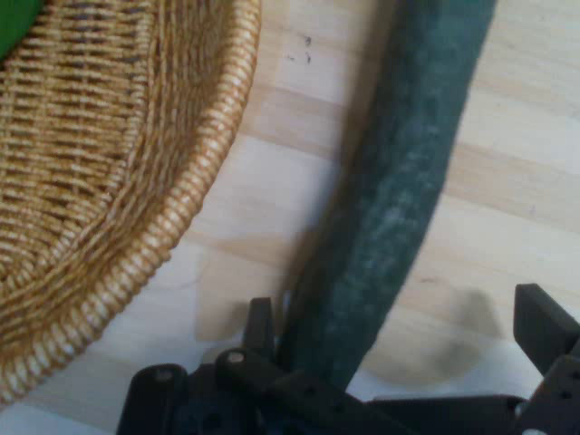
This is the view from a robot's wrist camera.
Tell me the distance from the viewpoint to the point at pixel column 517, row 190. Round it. 9 inches
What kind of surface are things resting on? A light wooden surface
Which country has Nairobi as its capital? Kenya
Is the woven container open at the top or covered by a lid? It is open at the top, with no lid on it.
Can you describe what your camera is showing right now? A long dark green cucumber lies on a pale wooden surface beside a woven basket, with black gripper parts at the bottom of the view.
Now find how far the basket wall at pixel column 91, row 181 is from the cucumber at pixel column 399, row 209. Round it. 4 inches
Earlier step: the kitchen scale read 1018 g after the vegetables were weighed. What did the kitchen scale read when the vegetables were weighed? The scale read 1018 g.
